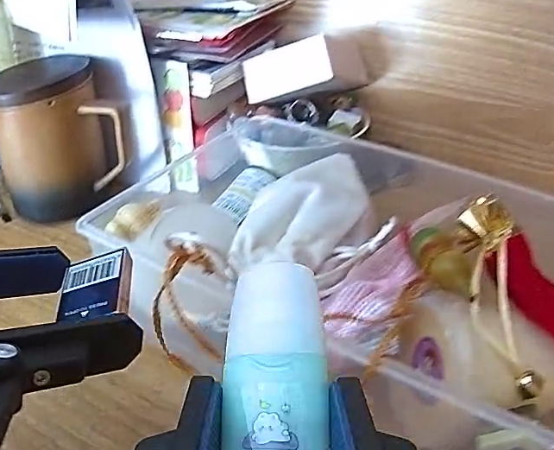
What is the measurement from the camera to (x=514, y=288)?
0.203m

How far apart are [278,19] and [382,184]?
191mm

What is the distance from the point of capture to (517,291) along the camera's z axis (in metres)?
0.203

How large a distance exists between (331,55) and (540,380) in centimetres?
26.3

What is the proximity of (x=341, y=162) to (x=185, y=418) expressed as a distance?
0.219m

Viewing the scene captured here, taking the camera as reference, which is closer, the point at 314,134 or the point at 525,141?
the point at 314,134

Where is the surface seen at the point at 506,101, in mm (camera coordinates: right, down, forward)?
(178, -98, 382)

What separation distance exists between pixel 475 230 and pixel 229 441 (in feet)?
0.512

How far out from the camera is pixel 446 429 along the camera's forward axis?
175mm

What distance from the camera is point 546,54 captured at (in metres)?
0.348

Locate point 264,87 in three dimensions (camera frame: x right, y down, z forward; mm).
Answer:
(-9, -103, 393)

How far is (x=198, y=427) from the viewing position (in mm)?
97

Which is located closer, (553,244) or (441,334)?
(441,334)

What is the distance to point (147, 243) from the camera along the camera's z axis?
0.266 m

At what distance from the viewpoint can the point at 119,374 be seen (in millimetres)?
274

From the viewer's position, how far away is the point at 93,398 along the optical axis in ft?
0.850

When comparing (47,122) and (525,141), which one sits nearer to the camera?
(47,122)

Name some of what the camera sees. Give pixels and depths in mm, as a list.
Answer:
- teal bottle [275,407]: 112 mm
